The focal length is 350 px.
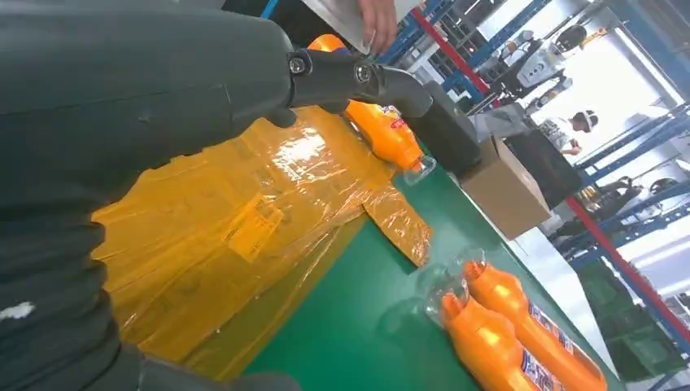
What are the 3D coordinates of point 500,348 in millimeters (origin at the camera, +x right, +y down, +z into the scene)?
(175, 176, 402)

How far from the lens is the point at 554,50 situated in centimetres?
272.3

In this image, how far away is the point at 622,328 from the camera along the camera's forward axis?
226.1 centimetres

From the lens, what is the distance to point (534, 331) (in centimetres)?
50.8

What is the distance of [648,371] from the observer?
2.167m

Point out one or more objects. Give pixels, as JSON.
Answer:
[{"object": "sheet", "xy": [245, 221]}]

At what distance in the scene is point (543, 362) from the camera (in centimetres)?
50.5

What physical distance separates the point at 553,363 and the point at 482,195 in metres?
0.488

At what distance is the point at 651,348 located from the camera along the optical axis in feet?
7.150

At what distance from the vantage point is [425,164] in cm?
61.2

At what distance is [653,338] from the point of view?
7.172 ft

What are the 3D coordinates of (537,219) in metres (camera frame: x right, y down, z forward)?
(0.491, 0.058, 0.905)
